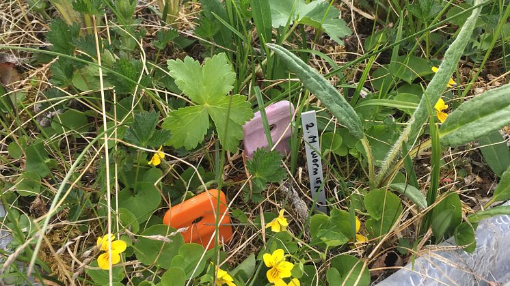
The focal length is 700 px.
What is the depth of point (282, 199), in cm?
48.8
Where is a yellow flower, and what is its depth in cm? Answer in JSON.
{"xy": [114, 250], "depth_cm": 41.1}
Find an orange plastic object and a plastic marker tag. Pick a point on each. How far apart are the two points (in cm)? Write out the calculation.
Orange plastic object: pixel (201, 218), depth ≈ 46.4 cm
Plastic marker tag: pixel (313, 159), depth ≈ 46.3 cm
Offset across the image ≈ 8.4 cm
Depth offset = 46.4 − 46.3 = 0.1 cm
Total distance = √(offset across the image² + depth offset²) = √(8.4² + 0.1²) = 8.4 cm
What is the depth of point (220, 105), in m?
0.453
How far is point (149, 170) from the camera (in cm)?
47.5
